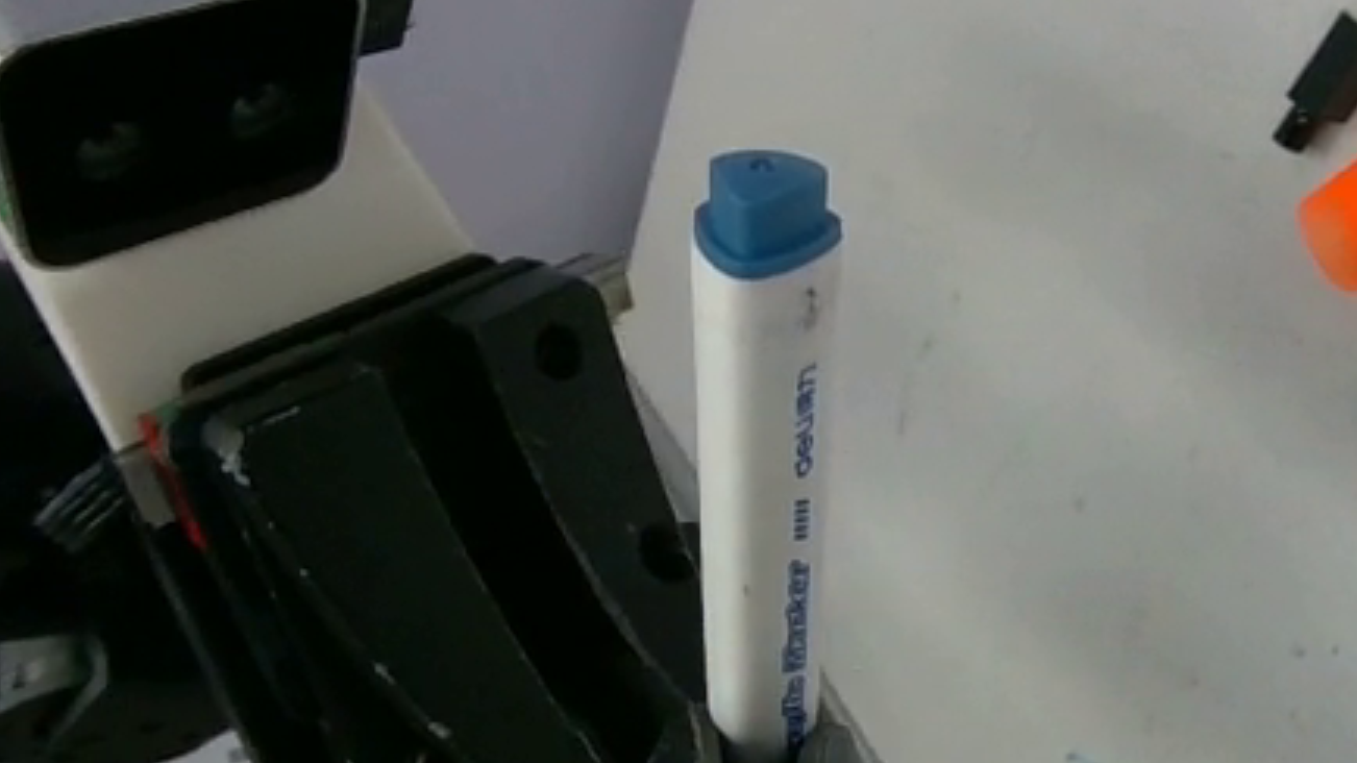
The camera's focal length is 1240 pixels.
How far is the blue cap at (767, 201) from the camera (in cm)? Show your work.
True size ≈ 1.1 cm
Opposite edges: (767, 151), (767, 276)
Size in the image = 276 − 151 = 125 px
Distance = focal length × true size ÷ size in the image = 1240 × 1.1 ÷ 125 = 10.9 cm
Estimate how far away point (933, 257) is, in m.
0.44
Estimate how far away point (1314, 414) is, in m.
0.31
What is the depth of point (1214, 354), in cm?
33.3
